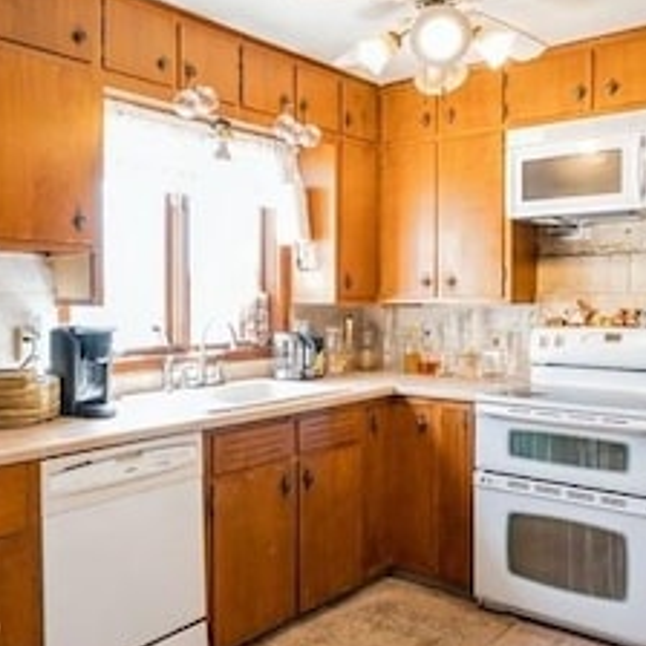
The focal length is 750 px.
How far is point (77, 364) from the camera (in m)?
2.619
